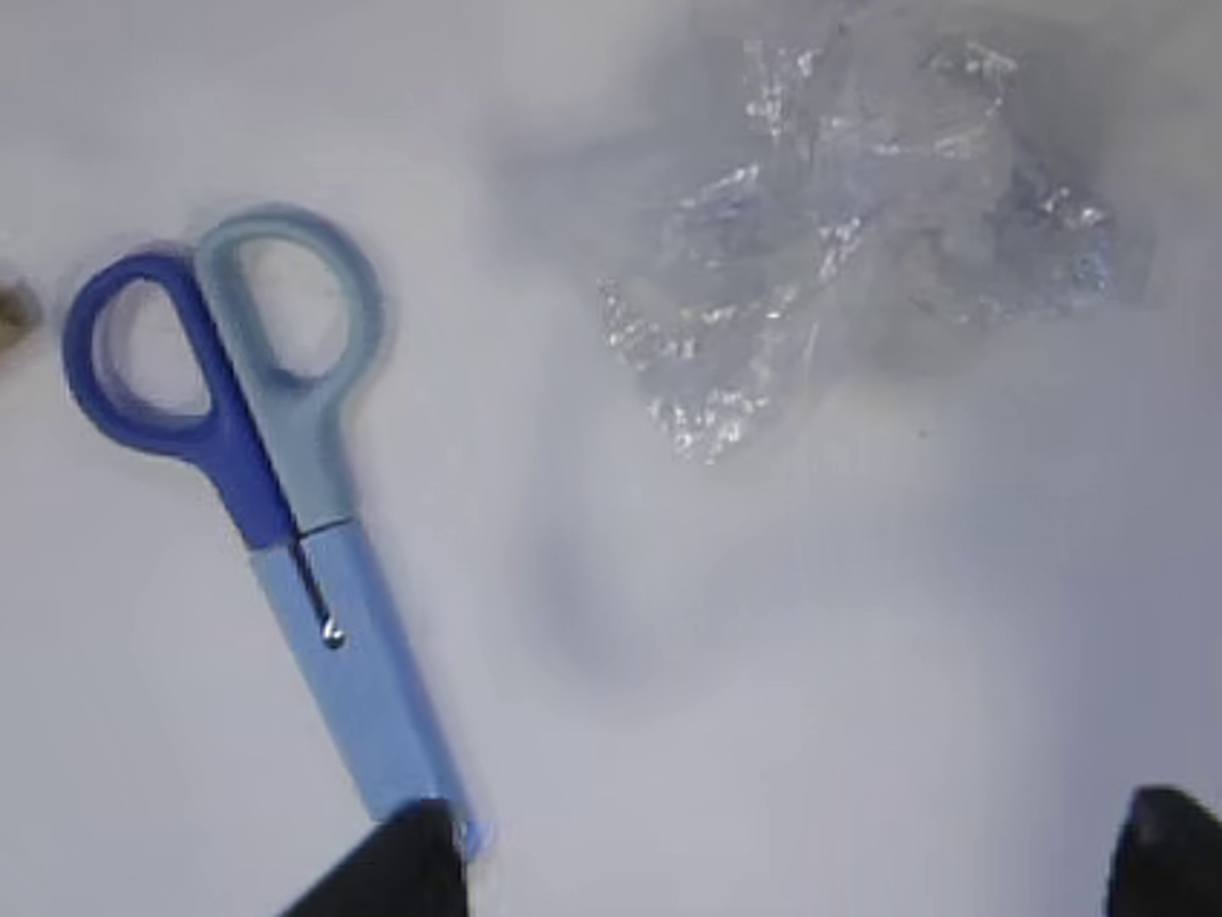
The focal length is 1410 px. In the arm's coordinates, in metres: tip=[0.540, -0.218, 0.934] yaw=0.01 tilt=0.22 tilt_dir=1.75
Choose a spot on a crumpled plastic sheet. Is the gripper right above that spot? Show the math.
Crumpled plastic sheet: at (851, 185)
Where the gripper would land: (796, 518)
Error right in the image ≈ 0.010 m
Error up in the image ≈ 0.059 m
Image right, in the arm's axes = (cos(yaw), sin(yaw)) = (cos(0.01), sin(0.01)) = (1.000, 0.010)
Image up, in the arm's axes = (-sin(yaw), cos(yaw)) = (-0.010, 1.000)
Move = error right × image right + error up × image up = 0.010 × (1.000, 0.010) + 0.059 × (-0.010, 1.000) = (0.009, 0.059) m
Goal = tip + move = (0.540, -0.218) + (0.009, 0.059) = (0.549, -0.159) m
Distance to move = √(0.009² + 0.059²) = 0.060 m
Lined up (within 0.02 m)? 0.060 ≥ 0.02, so no
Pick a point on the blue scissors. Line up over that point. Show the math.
Blue scissors: at (269, 477)
Where the gripper would land: (796, 518)
Error right in the image ≈ -0.093 m
Error up in the image ≈ 0.008 m
Image right, in the arm's axes = (cos(yaw), sin(yaw)) = (cos(0.01), sin(0.01)) = (1.000, 0.010)
Image up, in the arm's axes = (-sin(yaw), cos(yaw)) = (-0.010, 1.000)
Move = error right × image right + error up × image up = -0.093 × (1.000, 0.010) + 0.008 × (-0.010, 1.000) = (-0.093, 0.007) m
Goal = tip + move = (0.540, -0.218) + (-0.093, 0.007) = (0.447, -0.211) m
Distance to move = √((-0.093)² + 0.007²) = 0.093 m
Lined up before the move (within 0.02 m)? 0.093 ≥ 0.02, so no
